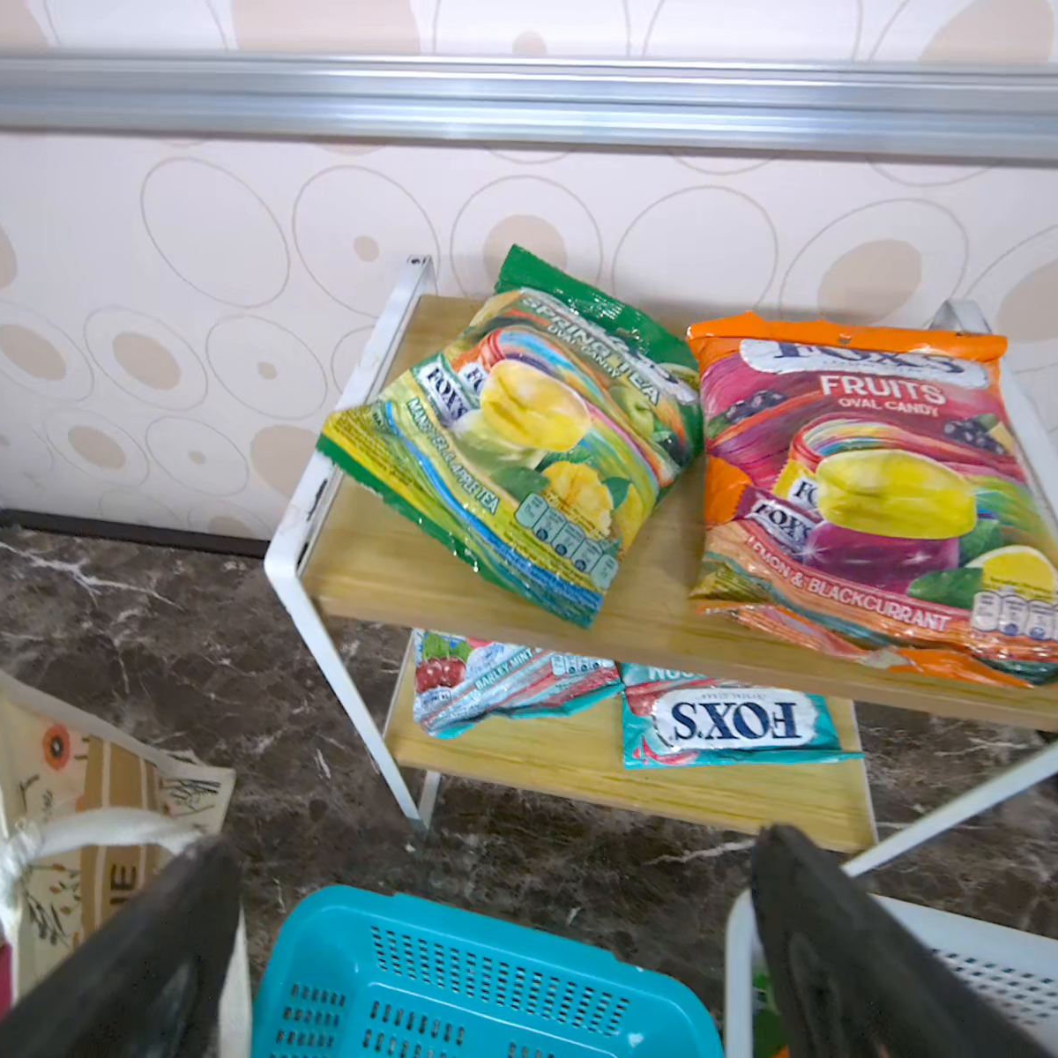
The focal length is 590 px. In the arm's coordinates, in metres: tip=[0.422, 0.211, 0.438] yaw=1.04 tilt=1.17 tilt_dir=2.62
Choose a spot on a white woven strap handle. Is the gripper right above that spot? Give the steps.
White woven strap handle: pixel (107, 824)
Spot straight below the gripper: (506, 1015)
Gap right in the picture ~ -0.182 m
Gap up in the picture ~ 0.057 m
Picture right, in the arm's axes = (cos(yaw), sin(yaw)) = (cos(1.04), sin(1.04)) = (0.506, 0.862)
Picture up, in the arm's axes = (-sin(yaw), cos(yaw)) = (-0.862, 0.506)
Move = gap right * picture right + gap up * picture up = -0.182 * (0.506, 0.862) + 0.057 * (-0.862, 0.506) = (-0.141, -0.128) m
New position = tip + move = (0.422, 0.211) + (-0.141, -0.128) = (0.281, 0.083) m
Distance to move = sqrt((-0.141)**2 + (-0.128)**2) = 0.190 m
Lined up (within 0.02 m)? 0.190 >= 0.02, so no
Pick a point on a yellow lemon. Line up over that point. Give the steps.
Yellow lemon: pixel (1012, 567)
Spot straight below the gripper: (506, 1015)
Gap right in the picture ~ 0.173 m
Gap up in the picture ~ 0.094 m
Picture right, in the arm's axes = (cos(yaw), sin(yaw)) = (cos(1.04), sin(1.04)) = (0.506, 0.862)
Picture up, in the arm's axes = (-sin(yaw), cos(yaw)) = (-0.862, 0.506)
Move = gap right * picture right + gap up * picture up = 0.173 * (0.506, 0.862) + 0.094 * (-0.862, 0.506) = (0.007, 0.197) m
New position = tip + move = (0.422, 0.211) + (0.007, 0.197) = (0.429, 0.408) m
Distance to move = sqrt(0.007**2 + 0.197**2) = 0.197 m
Lined up to begin with (within 0.02 m)? 0.197 >= 0.02, so no
